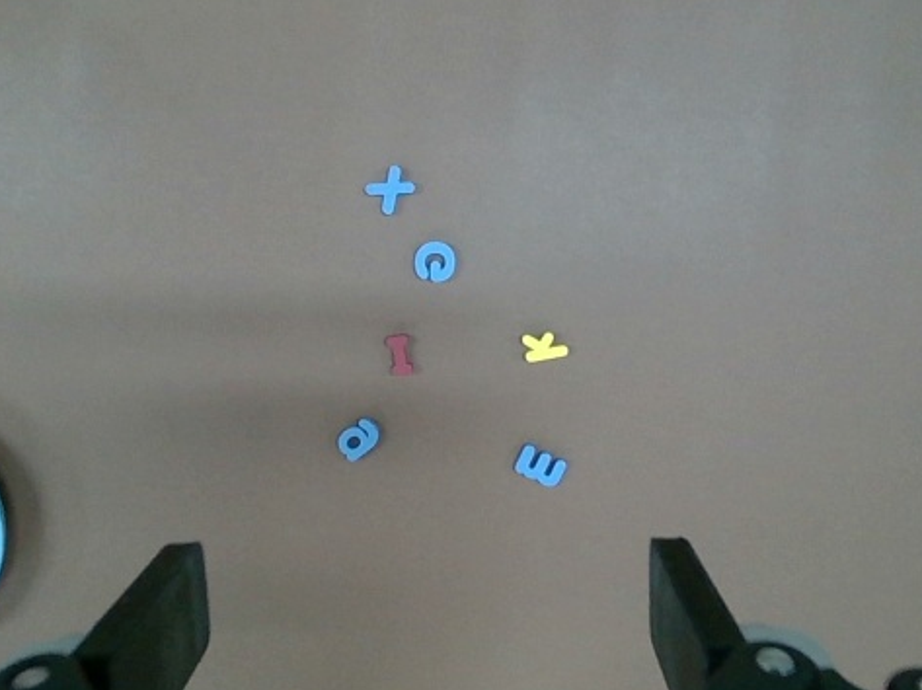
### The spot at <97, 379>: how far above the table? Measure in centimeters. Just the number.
0.0

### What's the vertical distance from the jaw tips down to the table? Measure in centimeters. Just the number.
43.0

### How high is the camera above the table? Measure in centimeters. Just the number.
58.8

